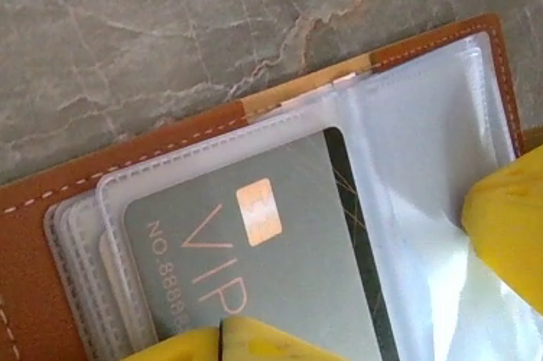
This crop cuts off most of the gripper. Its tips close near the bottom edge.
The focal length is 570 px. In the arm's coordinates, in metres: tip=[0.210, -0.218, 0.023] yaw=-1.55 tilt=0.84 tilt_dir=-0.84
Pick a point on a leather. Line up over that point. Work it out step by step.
Leather: pixel (15, 254)
Going straight down, the gripper lands at: (177, 331)
Error right in the image ~ -0.032 m
Error up in the image ~ 0.017 m
Image right, in the arm's axes = (cos(yaw), sin(yaw)) = (cos(-1.55), sin(-1.55)) = (0.021, -1.000)
Image up, in the arm's axes = (-sin(yaw), cos(yaw)) = (1.000, 0.021)
Move = error right * image right + error up * image up = -0.032 * (0.021, -1.000) + 0.017 * (1.000, 0.021) = (0.016, 0.032) m
Target = tip + move = (0.210, -0.218) + (0.016, 0.032) = (0.226, -0.186) m
Length of the move = sqrt(0.016**2 + 0.032**2) = 0.036 m
Lined up already (within 0.02 m)? 0.036 >= 0.02, so no
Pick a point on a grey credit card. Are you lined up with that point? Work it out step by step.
Grey credit card: pixel (259, 254)
Going straight down, the gripper lands at: (177, 331)
Error right in the image ~ 0.014 m
Error up in the image ~ 0.013 m
Image right, in the arm's axes = (cos(yaw), sin(yaw)) = (cos(-1.55), sin(-1.55)) = (0.021, -1.000)
Image up, in the arm's axes = (-sin(yaw), cos(yaw)) = (1.000, 0.021)
Move = error right * image right + error up * image up = 0.014 * (0.021, -1.000) + 0.013 * (1.000, 0.021) = (0.013, -0.014) m
Target = tip + move = (0.210, -0.218) + (0.013, -0.014) = (0.223, -0.232) m
Length of the move = sqrt(0.013**2 + (-0.014)**2) = 0.019 m
Lined up (within 0.02 m)? 0.019 < 0.02, so yes
